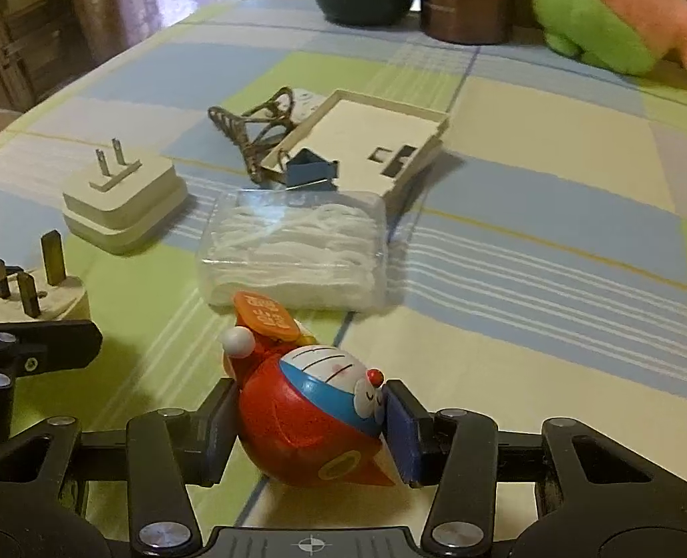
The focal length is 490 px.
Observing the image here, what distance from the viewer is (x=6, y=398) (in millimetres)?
103

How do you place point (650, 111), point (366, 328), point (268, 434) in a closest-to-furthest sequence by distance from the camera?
1. point (268, 434)
2. point (366, 328)
3. point (650, 111)

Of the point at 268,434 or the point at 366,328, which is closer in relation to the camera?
the point at 268,434

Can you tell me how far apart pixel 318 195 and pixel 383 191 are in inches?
1.79

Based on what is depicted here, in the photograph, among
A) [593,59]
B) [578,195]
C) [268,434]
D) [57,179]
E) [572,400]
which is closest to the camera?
[268,434]

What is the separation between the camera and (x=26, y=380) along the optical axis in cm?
19.3

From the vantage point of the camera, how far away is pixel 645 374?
0.190 metres

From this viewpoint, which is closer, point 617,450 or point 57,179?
point 617,450

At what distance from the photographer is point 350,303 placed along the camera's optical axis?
0.716ft

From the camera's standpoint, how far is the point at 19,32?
156.3 cm

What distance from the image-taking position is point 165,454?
78 millimetres

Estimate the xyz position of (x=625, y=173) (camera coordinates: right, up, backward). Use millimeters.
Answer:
(196, 71, -301)

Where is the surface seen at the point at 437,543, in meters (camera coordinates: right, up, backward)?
(0.013, -0.034, -0.058)

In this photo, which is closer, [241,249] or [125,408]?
[125,408]

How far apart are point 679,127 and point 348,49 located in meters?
0.329

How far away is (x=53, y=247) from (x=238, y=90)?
273 mm

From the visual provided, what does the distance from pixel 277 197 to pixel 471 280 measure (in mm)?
102

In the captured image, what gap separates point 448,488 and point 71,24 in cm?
236.8

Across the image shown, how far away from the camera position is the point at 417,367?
0.655ft

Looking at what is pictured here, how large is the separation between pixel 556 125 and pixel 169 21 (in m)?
1.709

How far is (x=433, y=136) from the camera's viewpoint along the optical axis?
0.284 meters

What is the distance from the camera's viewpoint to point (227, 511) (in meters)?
0.158

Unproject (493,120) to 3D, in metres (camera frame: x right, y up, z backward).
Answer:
(0.114, 0.118, -0.353)
